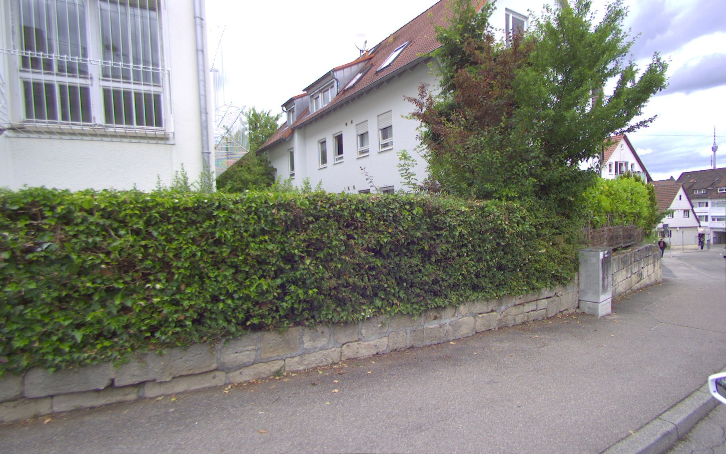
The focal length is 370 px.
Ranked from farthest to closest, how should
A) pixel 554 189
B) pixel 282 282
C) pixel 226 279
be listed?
1. pixel 554 189
2. pixel 282 282
3. pixel 226 279

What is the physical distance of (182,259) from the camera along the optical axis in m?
2.97

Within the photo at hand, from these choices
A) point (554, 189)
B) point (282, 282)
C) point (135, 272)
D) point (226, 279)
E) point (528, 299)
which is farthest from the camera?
point (554, 189)

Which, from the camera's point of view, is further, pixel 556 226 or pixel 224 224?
pixel 556 226

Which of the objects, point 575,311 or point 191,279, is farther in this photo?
point 575,311

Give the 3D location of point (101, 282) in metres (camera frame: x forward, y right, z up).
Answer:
(2.64, -1.87, -0.36)

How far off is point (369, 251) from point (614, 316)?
475 centimetres

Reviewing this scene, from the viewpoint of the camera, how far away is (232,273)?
3233 mm

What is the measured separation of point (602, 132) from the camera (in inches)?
239

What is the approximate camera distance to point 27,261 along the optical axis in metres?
2.54

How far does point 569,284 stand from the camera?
6.28 metres

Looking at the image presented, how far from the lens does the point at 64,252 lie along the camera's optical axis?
2.61m

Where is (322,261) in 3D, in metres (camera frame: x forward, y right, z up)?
(3.62, -0.42, -0.30)

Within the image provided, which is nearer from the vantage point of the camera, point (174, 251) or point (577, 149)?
point (174, 251)

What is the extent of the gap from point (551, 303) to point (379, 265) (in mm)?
3448

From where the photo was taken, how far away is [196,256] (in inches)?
118

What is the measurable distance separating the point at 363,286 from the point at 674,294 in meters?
9.37

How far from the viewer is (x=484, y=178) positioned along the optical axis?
557 cm

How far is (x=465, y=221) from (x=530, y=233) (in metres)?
1.42

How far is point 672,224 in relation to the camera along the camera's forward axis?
2363 inches

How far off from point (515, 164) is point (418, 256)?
92.7 inches

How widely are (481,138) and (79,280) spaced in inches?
195

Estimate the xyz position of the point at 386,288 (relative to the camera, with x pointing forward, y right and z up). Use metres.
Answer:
(4.04, 0.23, -0.61)
